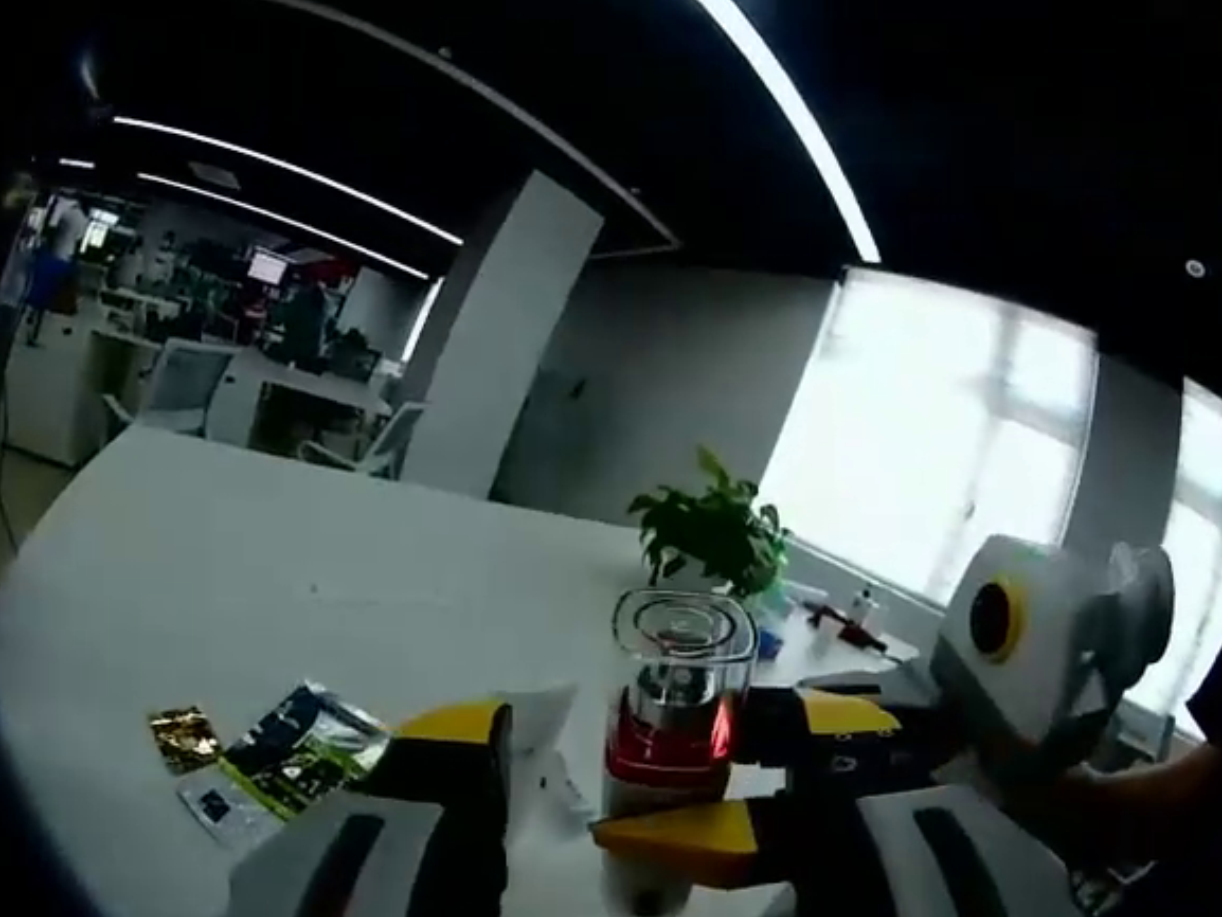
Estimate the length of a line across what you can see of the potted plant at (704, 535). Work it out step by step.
Actual size: about 35.8 cm
Edge pixels: (665, 485), (753, 597)
Size in pixels = sqrt((753 - 665)^2 + (597 - 485)^2) = 142 px
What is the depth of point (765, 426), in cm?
266.6
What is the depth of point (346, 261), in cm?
427.5
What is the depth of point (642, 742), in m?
0.111
